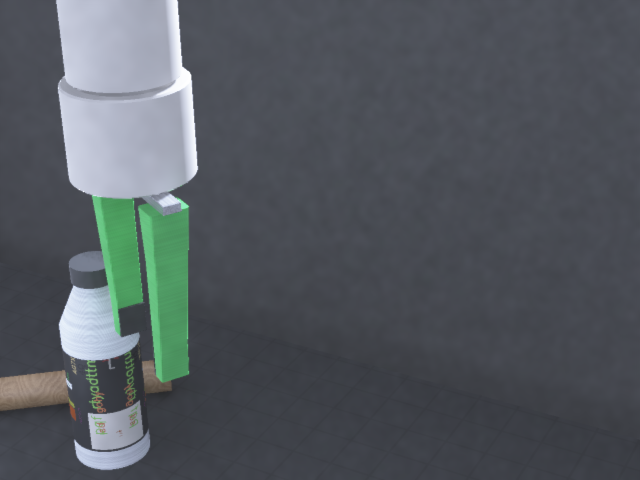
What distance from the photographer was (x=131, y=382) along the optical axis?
2.714 ft

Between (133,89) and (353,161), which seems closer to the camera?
(133,89)

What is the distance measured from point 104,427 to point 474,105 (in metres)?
0.352

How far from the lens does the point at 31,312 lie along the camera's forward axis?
1.049m

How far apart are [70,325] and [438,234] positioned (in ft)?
0.992

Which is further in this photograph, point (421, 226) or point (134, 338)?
point (421, 226)

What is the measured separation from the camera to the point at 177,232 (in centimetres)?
66.6

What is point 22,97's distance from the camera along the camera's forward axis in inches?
43.82

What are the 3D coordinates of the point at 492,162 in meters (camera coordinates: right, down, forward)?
(0.128, -0.058, 0.898)

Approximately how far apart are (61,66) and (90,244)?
0.574 ft

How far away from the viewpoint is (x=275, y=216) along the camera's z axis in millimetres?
1021

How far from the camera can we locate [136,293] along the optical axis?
756 millimetres

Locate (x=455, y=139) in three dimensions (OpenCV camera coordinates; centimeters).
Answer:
(10.2, -7.5, 90.6)

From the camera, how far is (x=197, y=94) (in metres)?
1.010

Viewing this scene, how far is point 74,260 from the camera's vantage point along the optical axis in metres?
0.805

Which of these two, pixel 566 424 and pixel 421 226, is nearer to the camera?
pixel 566 424

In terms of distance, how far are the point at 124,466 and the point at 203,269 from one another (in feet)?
0.901

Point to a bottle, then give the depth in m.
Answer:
(102, 372), 0.811 m
